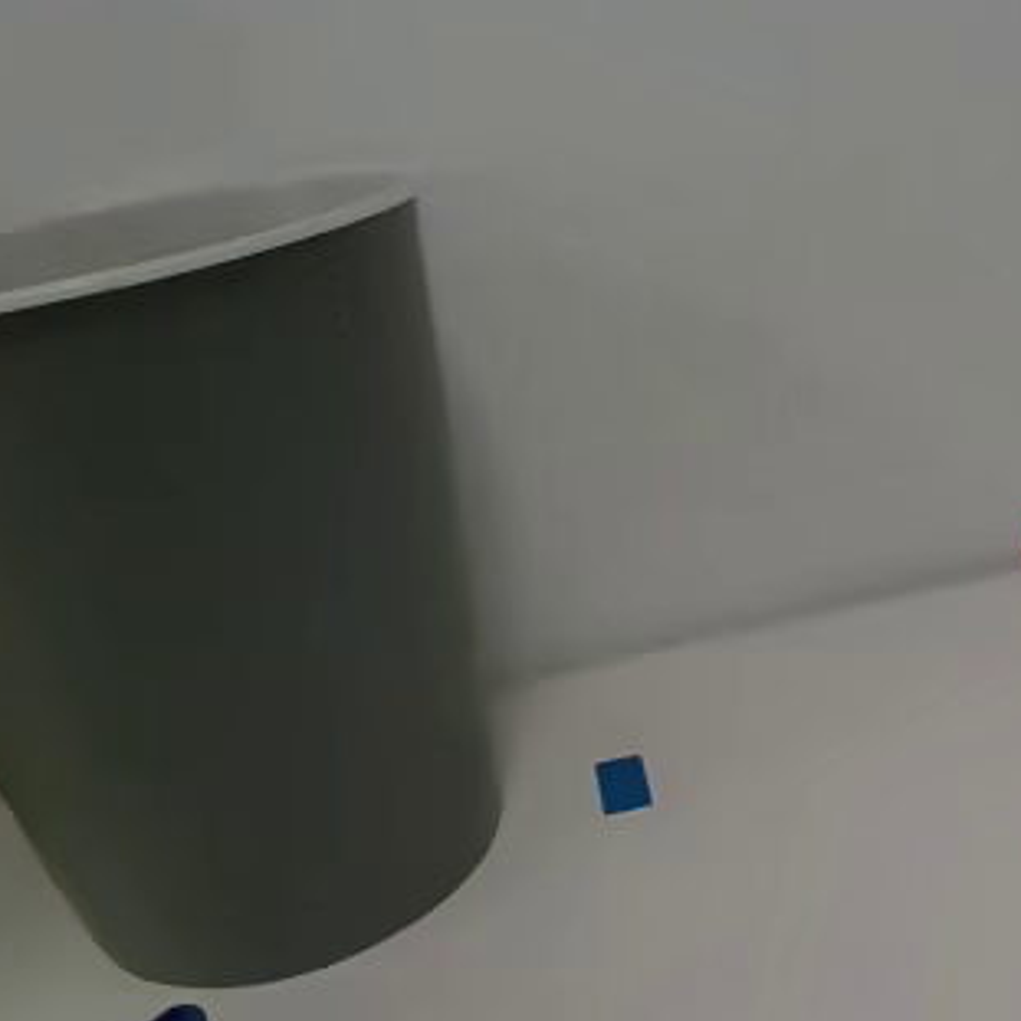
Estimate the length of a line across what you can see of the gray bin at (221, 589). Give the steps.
Physical size ≈ 28.5 cm
Edge pixels: (132, 205), (242, 985)
Size in pixels = √((242 - 132)² + (985 - 205)²) = 788 px
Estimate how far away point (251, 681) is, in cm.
37.3
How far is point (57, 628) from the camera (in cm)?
35.0
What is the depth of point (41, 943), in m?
0.460
